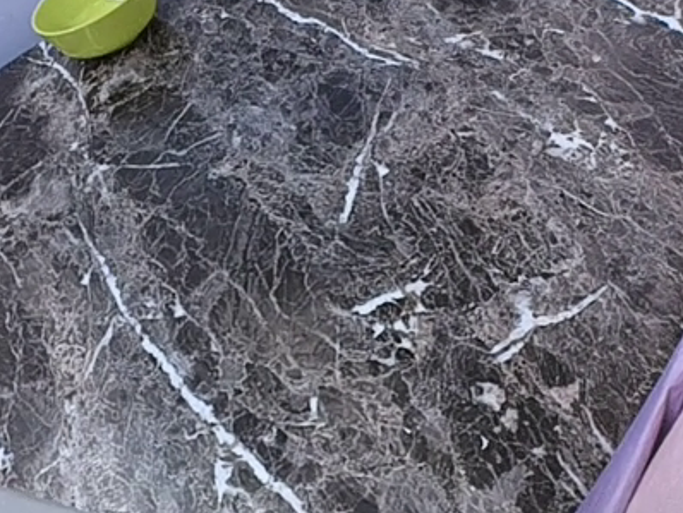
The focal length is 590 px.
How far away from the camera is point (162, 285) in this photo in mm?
321

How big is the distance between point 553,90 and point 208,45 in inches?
10.17

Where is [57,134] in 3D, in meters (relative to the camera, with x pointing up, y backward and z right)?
(0.096, -0.411, -0.218)

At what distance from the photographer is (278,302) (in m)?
0.303

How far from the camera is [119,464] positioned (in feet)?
0.882

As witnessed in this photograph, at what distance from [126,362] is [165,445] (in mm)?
54

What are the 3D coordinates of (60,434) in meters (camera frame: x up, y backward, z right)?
(-0.096, -0.282, -0.151)

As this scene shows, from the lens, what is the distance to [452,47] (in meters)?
0.384

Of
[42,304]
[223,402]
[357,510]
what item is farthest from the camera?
[42,304]

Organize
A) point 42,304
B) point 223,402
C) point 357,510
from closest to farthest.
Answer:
1. point 357,510
2. point 223,402
3. point 42,304

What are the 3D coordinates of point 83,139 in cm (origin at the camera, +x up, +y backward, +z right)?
(8.8, -40.1, -19.0)

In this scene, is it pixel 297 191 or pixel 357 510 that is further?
pixel 297 191

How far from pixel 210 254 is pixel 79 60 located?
0.872 ft

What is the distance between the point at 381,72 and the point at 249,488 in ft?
0.889

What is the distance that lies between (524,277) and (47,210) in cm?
30.9

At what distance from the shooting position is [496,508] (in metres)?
0.233

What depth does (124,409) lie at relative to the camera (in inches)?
11.21

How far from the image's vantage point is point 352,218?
32.2cm

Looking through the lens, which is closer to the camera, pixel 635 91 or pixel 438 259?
pixel 438 259

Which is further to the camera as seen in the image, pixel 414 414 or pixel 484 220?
pixel 484 220

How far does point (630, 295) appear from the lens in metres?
0.272

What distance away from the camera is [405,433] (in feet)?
0.845

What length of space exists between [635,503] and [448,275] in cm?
14.7
